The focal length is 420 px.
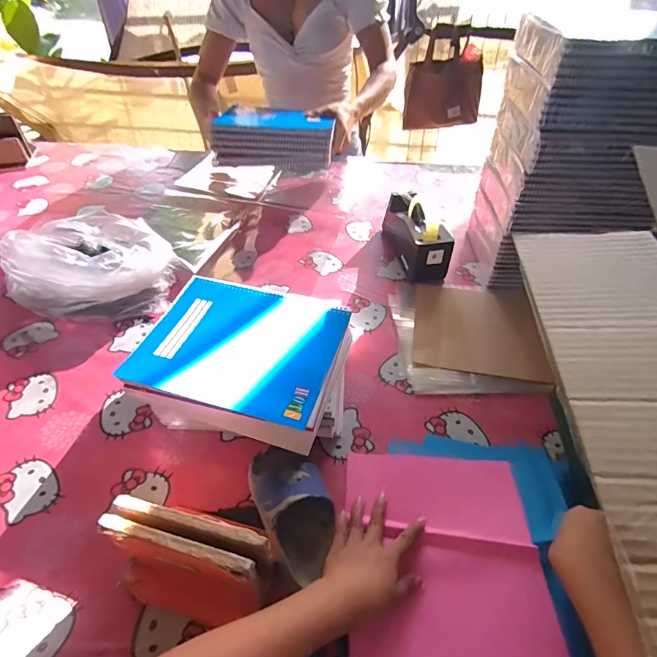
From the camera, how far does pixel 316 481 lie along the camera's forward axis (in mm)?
502

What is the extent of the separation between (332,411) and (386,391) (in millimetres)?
126

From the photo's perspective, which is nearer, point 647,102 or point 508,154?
point 647,102

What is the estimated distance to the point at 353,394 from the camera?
2.111 ft

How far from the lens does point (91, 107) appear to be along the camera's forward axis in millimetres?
2143

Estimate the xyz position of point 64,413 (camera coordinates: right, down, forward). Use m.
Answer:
(-0.384, 0.124, 0.613)

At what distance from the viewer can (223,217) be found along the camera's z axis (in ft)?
3.281

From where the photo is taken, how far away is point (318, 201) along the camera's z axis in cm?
103.8

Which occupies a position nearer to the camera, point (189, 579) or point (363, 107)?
point (189, 579)

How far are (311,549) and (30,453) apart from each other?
402mm

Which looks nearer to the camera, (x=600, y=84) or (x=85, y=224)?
(x=600, y=84)

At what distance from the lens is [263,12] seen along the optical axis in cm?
108.6

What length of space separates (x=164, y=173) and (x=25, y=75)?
1318mm

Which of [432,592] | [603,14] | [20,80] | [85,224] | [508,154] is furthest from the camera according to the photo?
[20,80]

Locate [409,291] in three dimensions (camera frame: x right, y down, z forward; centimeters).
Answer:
(15.7, -7.2, 81.6)

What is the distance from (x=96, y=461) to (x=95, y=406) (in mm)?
91

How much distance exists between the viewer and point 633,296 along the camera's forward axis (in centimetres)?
37.3

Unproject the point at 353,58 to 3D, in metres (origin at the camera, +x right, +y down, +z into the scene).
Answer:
(0.073, -0.780, 1.218)

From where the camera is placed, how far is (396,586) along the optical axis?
42.6cm

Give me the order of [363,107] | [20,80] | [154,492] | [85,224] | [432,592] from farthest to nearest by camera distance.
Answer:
[20,80] > [363,107] > [85,224] > [154,492] > [432,592]

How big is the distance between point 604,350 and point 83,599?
566mm

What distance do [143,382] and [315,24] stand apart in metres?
0.990

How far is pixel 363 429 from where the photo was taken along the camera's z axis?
1.977ft
